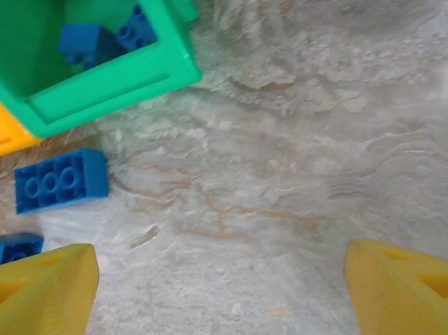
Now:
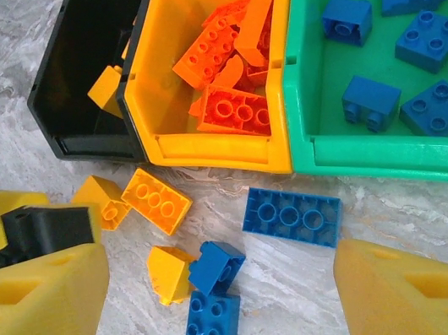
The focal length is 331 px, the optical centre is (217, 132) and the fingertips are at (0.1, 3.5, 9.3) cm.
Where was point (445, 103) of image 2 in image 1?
[145, 21]
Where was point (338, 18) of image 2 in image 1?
out of view
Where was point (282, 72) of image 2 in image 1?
out of view
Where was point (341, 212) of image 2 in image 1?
[104, 160]
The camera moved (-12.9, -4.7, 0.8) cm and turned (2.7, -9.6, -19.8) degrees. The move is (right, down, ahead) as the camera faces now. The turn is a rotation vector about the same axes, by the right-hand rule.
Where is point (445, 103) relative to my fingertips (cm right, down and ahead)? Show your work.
Same point in image 1: (145, 21)
Lens distortion: small
Corrected for the turn = (145, 21) rotated by (-2.7, 9.6, 19.8) degrees = (239, 31)
Shift in x = 239 - 445 = -206 px
Pixels from centre = 239 - 217 = 22 px
Depth = (focal length * move right - pixels from centre * move ahead) / shift = (331 * (-12.9) - 22 * 0.8) / (-206) = (-4269.9 - 17.6) / (-206) = -4287.5 / (-206) = 20.8 cm
Right of the camera ≈ 14.5 cm
Down from the camera ≈ -1.9 cm
Offset = (right, down, depth) - fingertips = (14.5, -1.9, 20.8) - (0.1, 3.5, 9.3) = (14.4, -5.4, 11.5) cm
Between the fingers? no
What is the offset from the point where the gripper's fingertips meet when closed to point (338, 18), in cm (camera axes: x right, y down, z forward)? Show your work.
Same point in image 1: out of view, so can't triangulate
Estimated depth ≈ 24.4 cm
Right of the camera = (x - centre x) * depth / focal length = (338 - 217) * 24.4 / 331 = 8.9 cm
Down from the camera = (y - centre y) * depth / focal length = (18 - 132) * 24.4 / 331 = -8.4 cm
Offset = (right, down, depth) - fingertips = (8.9, -8.4, 24.4) - (0.1, 3.5, 9.3) = (8.8, -11.9, 15.1) cm
Between the fingers? no
